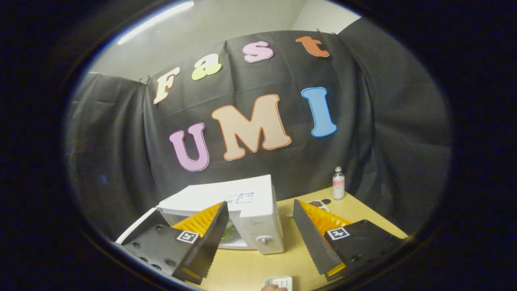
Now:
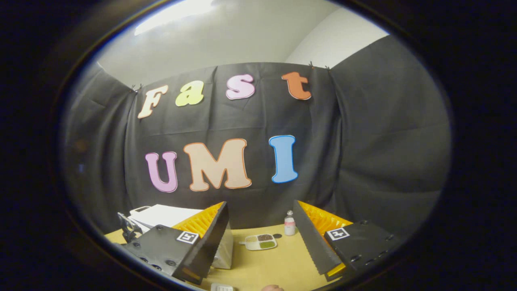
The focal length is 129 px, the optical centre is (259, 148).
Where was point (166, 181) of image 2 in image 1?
[196, 158]
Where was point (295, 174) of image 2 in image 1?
[335, 127]
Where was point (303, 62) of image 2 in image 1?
[310, 29]
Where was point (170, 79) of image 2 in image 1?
[180, 62]
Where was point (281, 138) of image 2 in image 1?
[313, 90]
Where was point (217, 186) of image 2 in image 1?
[254, 149]
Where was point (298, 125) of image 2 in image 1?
[326, 78]
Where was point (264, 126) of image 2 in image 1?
[293, 80]
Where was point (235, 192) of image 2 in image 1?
[274, 153]
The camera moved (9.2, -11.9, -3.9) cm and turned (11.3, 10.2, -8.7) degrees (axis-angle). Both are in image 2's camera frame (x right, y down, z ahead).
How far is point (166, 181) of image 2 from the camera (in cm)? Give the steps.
In image 1: (196, 158)
Lens distortion: too large to triangulate
Depth by eye ≈ 65.2 cm
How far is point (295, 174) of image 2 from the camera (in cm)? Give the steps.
In image 1: (335, 127)
Lens distortion: too large to triangulate
Depth by eye ≈ 75.6 cm
